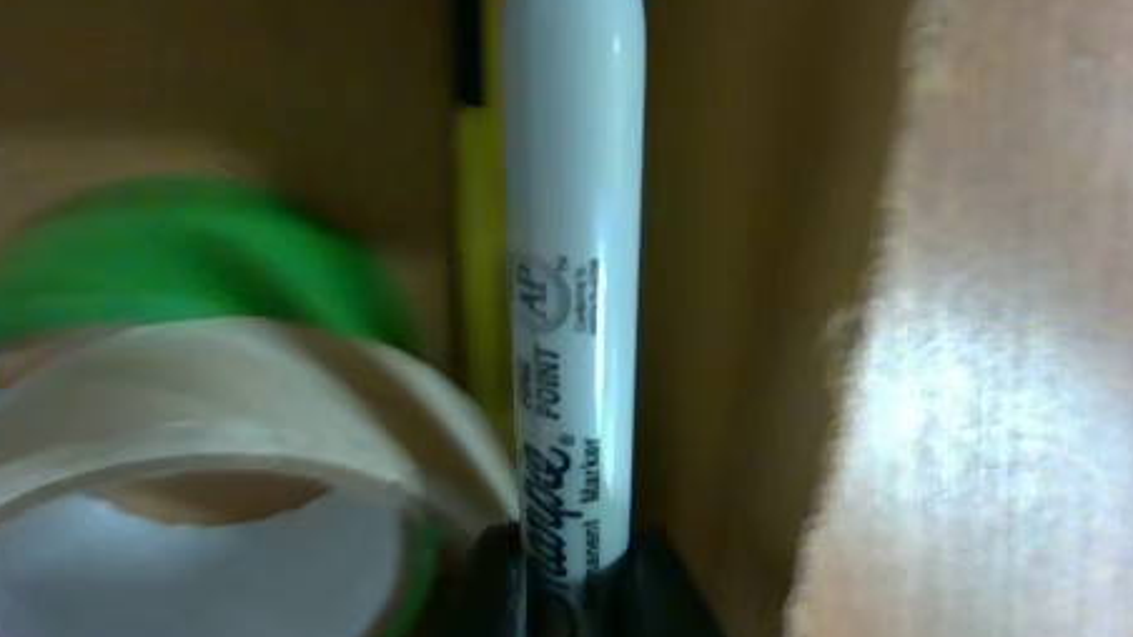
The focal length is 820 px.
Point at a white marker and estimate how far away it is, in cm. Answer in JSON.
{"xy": [572, 18], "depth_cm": 6.0}
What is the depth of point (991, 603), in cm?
25.6
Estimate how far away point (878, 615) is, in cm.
24.7
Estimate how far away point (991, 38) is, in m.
0.171
